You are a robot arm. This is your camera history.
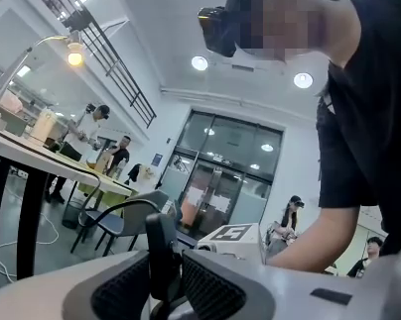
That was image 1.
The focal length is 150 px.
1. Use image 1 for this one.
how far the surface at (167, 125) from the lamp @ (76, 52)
525 cm
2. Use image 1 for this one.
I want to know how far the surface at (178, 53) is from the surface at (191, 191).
483 cm
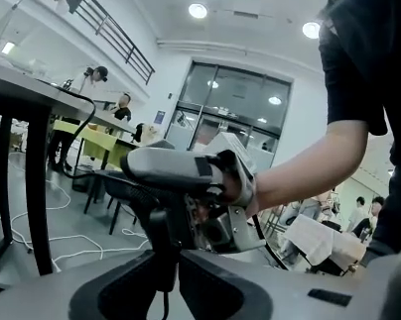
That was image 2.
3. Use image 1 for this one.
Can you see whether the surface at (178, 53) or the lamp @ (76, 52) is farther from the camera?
the surface at (178, 53)
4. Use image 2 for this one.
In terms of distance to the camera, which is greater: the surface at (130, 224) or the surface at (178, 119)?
the surface at (178, 119)
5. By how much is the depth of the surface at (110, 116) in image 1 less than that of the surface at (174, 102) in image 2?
98 cm
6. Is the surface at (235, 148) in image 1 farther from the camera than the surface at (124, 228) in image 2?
yes
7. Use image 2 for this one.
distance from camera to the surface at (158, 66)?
504 cm
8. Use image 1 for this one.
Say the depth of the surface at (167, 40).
440 cm
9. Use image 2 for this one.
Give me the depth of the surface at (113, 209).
134 cm
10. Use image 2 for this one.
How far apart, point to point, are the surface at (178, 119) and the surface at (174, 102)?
59 cm
